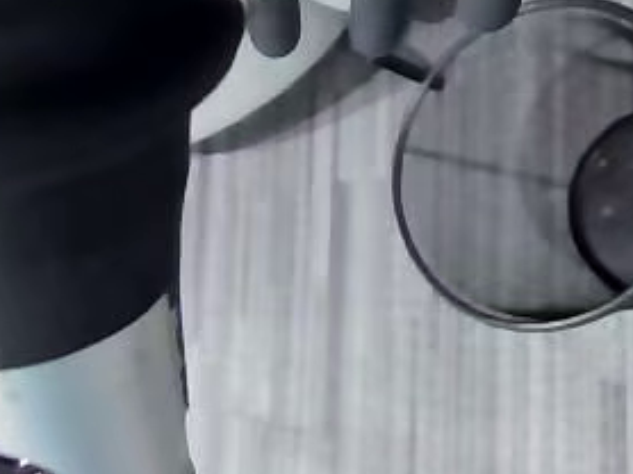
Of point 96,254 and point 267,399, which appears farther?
point 267,399

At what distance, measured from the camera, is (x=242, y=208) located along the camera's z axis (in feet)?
3.685

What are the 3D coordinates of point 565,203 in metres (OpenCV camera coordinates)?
(0.253, -0.036, 0.718)

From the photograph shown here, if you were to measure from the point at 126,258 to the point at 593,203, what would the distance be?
711 mm

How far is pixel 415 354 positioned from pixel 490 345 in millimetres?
102

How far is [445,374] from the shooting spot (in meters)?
0.808

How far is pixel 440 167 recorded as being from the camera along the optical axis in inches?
23.53

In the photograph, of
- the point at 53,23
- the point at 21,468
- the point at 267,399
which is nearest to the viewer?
the point at 53,23

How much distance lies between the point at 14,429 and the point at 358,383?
85.5 centimetres

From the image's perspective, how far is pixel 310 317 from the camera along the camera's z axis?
3.195 ft

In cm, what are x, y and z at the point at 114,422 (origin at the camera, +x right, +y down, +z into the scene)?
(-2.1, 1.9, 7.1)

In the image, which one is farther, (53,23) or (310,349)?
(310,349)

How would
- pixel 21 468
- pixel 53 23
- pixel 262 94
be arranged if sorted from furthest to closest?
pixel 262 94 > pixel 21 468 > pixel 53 23

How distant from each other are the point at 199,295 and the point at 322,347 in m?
0.326

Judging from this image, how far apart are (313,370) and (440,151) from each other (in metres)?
0.463

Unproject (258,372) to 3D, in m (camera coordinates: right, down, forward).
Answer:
(-0.089, 0.202, 1.052)

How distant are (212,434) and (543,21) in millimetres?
841

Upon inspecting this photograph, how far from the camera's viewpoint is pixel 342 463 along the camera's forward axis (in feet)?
2.981

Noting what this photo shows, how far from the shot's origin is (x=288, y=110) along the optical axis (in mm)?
1057

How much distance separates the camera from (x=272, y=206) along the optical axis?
1065 millimetres

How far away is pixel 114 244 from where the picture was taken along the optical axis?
62 mm

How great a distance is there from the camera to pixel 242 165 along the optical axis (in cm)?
113.5

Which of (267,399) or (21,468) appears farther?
(267,399)
